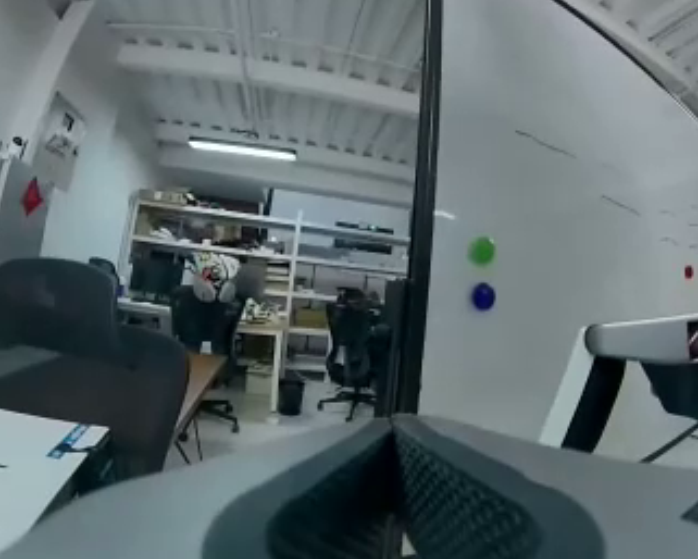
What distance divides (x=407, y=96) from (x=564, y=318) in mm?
3044

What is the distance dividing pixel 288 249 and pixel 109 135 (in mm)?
2407

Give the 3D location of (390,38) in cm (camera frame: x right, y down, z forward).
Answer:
(28.0, -188.9, 216.6)

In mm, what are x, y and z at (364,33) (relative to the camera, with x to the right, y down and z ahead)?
(72, -1906, 2156)

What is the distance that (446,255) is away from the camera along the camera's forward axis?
34.8cm

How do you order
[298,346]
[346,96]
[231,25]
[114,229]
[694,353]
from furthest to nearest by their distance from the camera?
[298,346] > [114,229] > [346,96] > [231,25] > [694,353]

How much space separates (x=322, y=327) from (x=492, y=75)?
394.7cm

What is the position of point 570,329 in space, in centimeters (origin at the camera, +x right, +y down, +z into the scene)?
(30.8, 7.6, 39.8)

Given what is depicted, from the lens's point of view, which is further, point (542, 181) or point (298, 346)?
point (298, 346)

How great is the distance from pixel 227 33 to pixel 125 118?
1581mm

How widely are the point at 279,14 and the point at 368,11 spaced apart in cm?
68.2

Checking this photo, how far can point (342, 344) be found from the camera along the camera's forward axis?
3.071 metres

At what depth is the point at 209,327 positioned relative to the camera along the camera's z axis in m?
2.277

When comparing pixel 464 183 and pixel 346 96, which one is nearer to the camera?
pixel 464 183

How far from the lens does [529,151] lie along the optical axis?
15.29 inches

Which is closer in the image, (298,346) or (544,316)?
(544,316)

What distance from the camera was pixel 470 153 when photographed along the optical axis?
36.2cm

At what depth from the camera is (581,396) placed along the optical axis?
20.7 centimetres

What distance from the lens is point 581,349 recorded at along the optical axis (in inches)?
8.53

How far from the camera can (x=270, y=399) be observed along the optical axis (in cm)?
325.5

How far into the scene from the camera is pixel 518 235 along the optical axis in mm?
376

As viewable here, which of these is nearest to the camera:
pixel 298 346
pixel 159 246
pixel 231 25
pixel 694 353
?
pixel 694 353

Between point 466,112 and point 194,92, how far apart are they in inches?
151.72
